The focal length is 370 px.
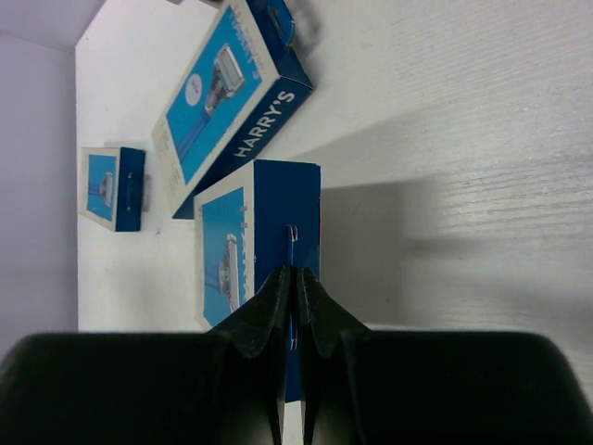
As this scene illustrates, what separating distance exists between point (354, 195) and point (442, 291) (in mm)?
82

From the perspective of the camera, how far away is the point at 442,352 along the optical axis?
0.105 ft

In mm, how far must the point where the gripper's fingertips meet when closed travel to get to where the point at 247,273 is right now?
28

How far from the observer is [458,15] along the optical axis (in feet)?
0.636

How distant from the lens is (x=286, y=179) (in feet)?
0.534

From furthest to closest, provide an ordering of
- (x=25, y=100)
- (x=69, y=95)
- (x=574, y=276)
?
(x=69, y=95) → (x=25, y=100) → (x=574, y=276)

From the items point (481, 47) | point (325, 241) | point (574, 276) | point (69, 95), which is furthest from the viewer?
point (69, 95)

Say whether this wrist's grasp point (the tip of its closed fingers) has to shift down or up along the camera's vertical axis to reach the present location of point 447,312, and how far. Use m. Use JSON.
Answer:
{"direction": "down", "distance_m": 0.031}

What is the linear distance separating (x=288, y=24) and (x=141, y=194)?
0.338 meters

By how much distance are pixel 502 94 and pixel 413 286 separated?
0.111 m

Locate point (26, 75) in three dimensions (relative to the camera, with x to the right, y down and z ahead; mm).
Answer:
(-555, -301, 745)

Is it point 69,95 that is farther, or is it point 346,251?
point 69,95

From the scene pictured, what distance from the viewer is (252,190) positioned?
16.0 centimetres

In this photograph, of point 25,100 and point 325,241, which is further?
point 25,100

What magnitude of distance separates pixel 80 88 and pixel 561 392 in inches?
35.63

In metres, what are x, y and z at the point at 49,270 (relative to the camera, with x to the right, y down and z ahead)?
(-0.511, 0.102, 0.753)

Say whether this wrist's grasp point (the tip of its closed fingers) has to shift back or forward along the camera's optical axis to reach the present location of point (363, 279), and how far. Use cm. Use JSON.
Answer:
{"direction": "forward", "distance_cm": 8.8}

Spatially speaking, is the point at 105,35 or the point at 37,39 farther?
the point at 37,39

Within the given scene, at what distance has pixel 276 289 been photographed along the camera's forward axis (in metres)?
0.111

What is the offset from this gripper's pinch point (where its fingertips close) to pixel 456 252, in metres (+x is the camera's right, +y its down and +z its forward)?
(0.089, -0.002, 0.045)

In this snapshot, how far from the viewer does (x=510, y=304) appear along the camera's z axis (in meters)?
0.175

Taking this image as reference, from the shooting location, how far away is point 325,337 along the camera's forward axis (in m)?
0.075

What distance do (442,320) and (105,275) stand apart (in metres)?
0.589

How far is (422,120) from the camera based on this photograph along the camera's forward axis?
0.686 feet

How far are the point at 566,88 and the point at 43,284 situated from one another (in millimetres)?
886

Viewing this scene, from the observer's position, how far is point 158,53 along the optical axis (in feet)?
1.549

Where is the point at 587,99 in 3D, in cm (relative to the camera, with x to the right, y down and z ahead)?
(12.5, -5.2, 15.4)
